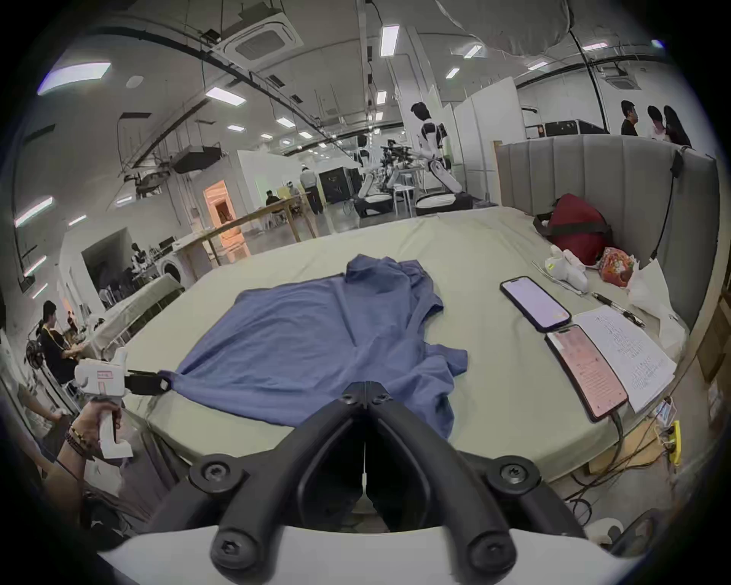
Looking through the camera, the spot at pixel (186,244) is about 194.0 centimeters away.
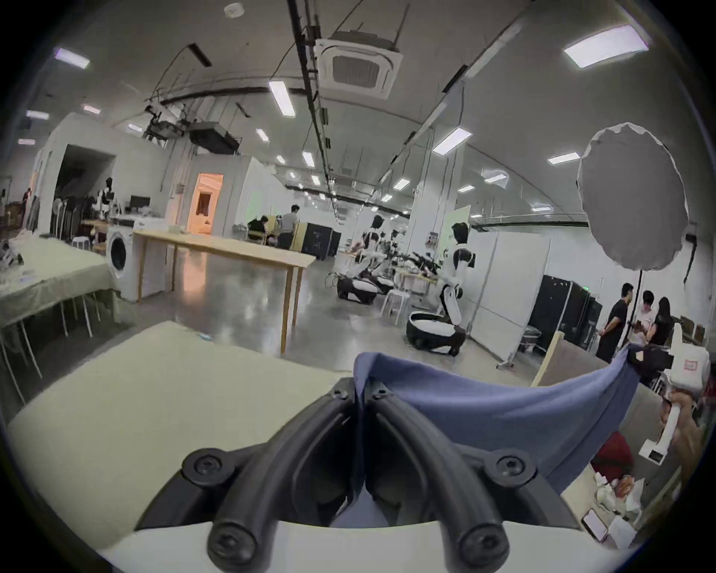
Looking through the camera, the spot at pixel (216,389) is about 50.2 centimeters away.
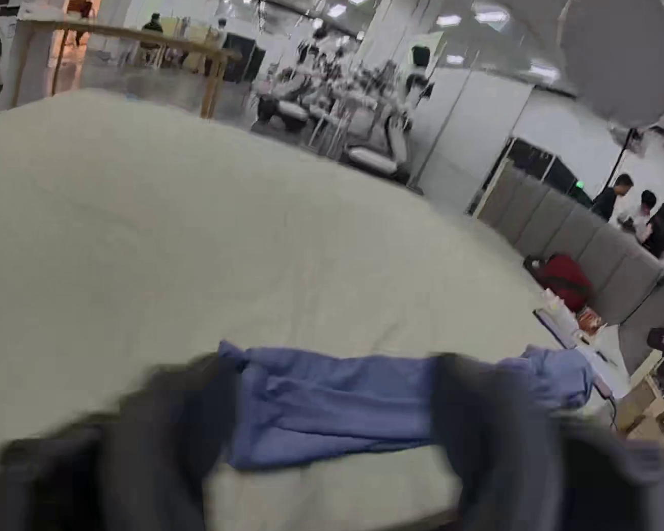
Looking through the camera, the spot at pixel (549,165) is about 329.2 centimeters away.
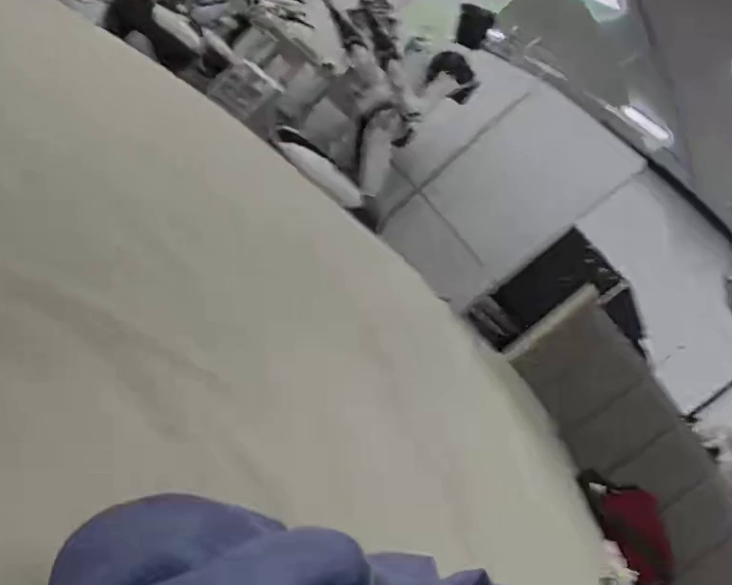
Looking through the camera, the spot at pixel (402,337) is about 66.5 centimeters away.
